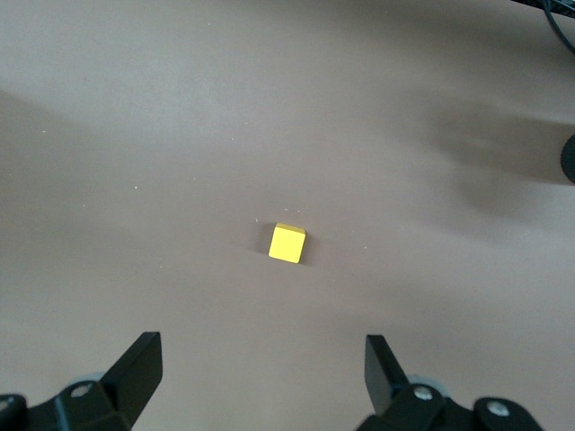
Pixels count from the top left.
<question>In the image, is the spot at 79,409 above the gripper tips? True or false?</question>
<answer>false</answer>
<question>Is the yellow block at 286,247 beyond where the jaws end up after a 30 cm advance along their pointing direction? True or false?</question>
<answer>true</answer>
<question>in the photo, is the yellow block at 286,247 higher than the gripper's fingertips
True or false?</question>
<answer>true</answer>
